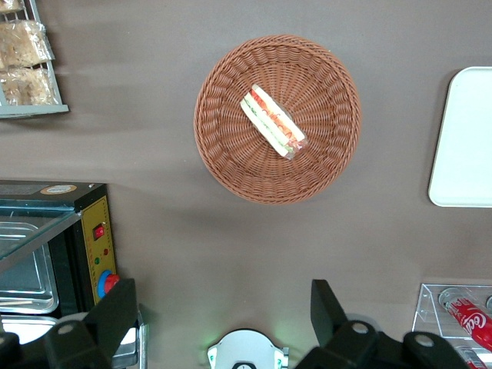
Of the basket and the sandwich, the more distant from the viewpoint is the basket.
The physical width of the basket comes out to 0.29 m.
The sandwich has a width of 0.05 m.
